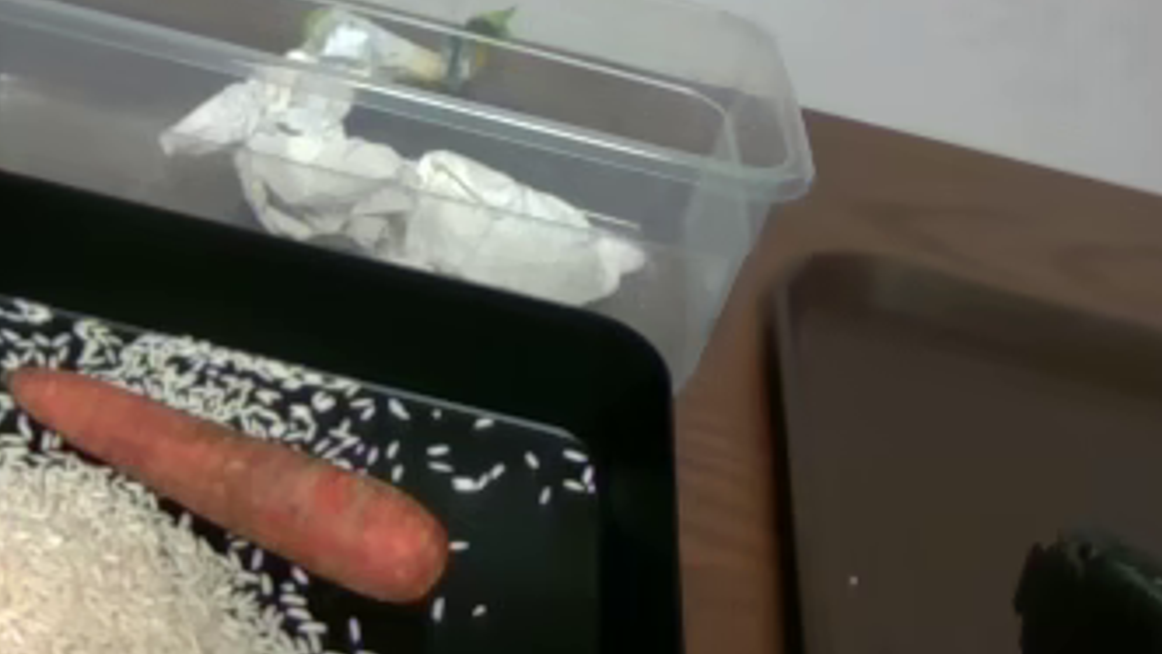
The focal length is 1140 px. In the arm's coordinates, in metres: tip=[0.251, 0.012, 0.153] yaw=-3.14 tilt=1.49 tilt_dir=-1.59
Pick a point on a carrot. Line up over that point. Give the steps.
Carrot: pixel (278, 494)
Going straight down, the gripper lands: below the image
Gap right in the image ~ -0.020 m
Gap up in the image ~ 0.140 m
Image right, in the arm's axes = (cos(yaw), sin(yaw)) = (cos(-3.14), sin(-3.14)) = (-1.000, -0.002)
Image up, in the arm's axes = (-sin(yaw), cos(yaw)) = (0.002, -1.000)
Move = gap right * image right + gap up * image up = -0.020 * (-1.000, -0.002) + 0.140 * (0.002, -1.000) = (0.020, -0.140) m
New position = tip + move = (0.251, 0.012) + (0.020, -0.140) = (0.271, -0.128) m
Length of the move = sqrt(0.020**2 + (-0.140)**2) = 0.141 m
Already lined up (within 0.02 m)? 0.141 >= 0.02, so no
